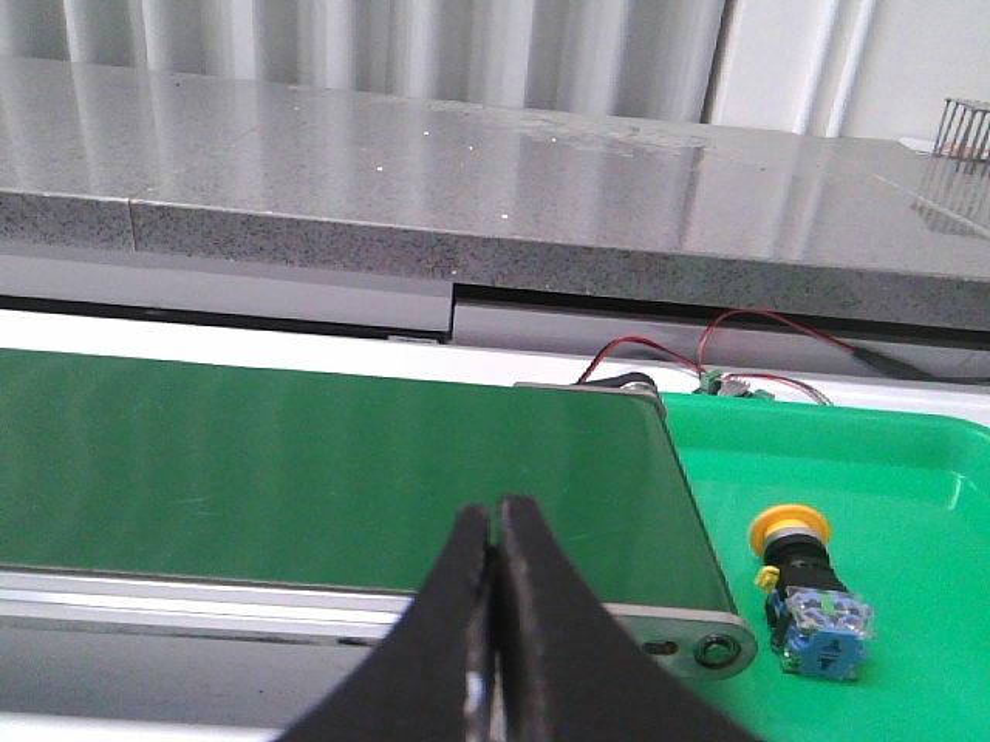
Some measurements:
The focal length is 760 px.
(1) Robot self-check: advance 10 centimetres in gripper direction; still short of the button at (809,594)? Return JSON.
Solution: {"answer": true}
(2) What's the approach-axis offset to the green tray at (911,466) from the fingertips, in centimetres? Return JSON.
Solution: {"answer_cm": 31.8}
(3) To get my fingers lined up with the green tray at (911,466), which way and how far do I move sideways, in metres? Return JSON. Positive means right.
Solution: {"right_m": 0.251}
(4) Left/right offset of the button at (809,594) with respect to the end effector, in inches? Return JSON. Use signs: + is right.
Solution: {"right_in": 5.2}
